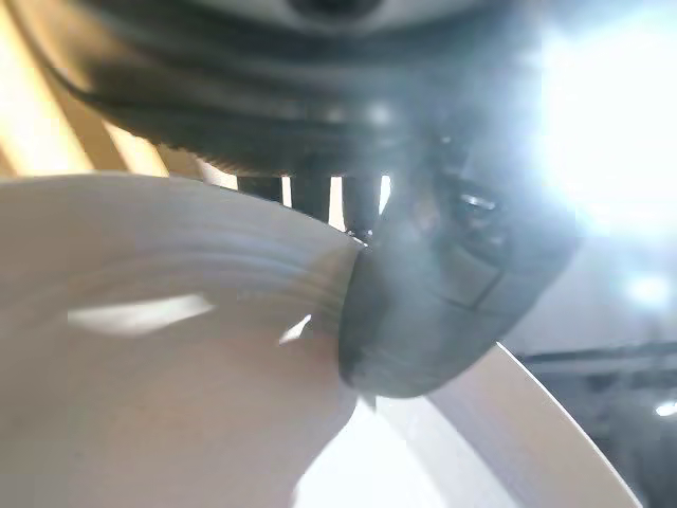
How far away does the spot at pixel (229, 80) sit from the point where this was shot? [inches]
About 2.7in.

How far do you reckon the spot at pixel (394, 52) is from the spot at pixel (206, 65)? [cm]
About 4.0cm.

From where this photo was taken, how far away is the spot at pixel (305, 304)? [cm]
About 10.4cm.

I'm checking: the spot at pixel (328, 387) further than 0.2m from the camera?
No.

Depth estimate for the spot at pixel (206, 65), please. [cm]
About 6.8cm.

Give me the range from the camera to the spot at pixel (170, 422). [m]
About 0.093m.

